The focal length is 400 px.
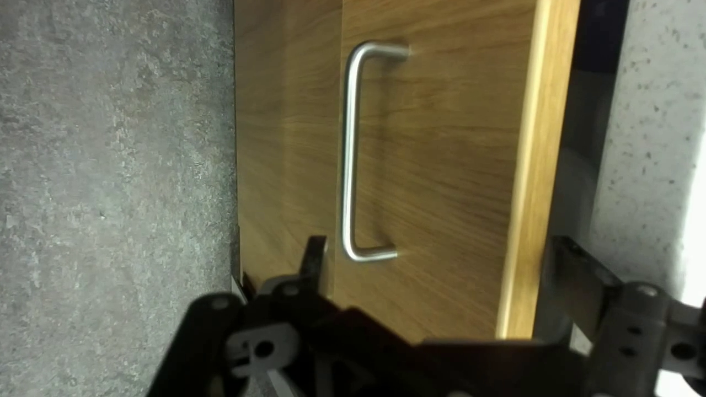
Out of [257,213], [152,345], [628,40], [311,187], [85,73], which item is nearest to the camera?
[628,40]

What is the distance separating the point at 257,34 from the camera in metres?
0.62

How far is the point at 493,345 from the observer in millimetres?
96

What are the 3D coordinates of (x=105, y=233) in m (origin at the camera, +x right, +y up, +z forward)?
(-0.521, -0.073, 0.847)

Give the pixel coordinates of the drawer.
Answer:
(441, 165)

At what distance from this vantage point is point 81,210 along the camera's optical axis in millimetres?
820

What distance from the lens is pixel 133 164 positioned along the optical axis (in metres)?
0.84

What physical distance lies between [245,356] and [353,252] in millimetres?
97

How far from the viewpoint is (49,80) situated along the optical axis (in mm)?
754

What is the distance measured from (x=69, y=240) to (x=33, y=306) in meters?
0.15

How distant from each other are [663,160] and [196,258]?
942mm

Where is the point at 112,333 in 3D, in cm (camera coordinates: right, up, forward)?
(-53.5, -29.8, 89.3)

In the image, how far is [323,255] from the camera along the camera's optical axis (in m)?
0.14

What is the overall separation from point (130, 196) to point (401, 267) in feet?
2.64

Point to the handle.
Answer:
[349, 148]

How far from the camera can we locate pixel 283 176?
0.54m

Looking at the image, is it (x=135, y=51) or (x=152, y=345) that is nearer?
(x=135, y=51)

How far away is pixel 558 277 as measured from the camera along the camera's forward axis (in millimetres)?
148

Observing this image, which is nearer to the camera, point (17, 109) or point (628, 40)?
point (628, 40)
